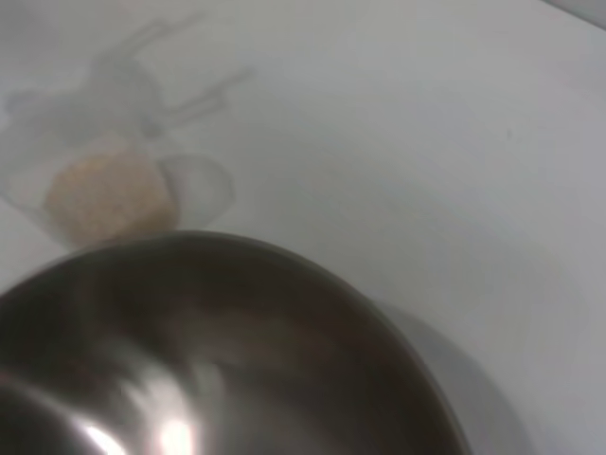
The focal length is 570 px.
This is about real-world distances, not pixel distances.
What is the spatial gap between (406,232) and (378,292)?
0.139ft

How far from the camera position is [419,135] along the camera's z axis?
1.231ft

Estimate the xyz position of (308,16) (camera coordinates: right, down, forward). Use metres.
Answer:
(-0.001, -0.163, 0.444)

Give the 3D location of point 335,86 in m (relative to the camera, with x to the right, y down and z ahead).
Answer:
(0.018, -0.100, 0.405)

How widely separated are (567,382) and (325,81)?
24.8cm

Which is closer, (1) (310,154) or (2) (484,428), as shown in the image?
(2) (484,428)

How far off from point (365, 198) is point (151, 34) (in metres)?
0.23

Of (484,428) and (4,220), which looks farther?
(4,220)

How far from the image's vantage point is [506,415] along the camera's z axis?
283 mm

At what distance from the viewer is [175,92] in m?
0.42

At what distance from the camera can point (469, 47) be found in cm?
40.8

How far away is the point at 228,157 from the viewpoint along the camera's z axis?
38.5cm

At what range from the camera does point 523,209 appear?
339 mm

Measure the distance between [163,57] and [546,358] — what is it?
0.34 m

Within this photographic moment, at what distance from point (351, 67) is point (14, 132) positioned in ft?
0.82

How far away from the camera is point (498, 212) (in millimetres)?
340

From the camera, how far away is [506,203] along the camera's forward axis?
1.123ft

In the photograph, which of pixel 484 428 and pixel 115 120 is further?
pixel 115 120

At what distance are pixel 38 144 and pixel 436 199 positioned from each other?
0.28 meters

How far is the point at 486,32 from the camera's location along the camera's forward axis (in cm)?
41.3

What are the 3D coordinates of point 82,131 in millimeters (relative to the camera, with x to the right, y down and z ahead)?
(-163, -70, 415)
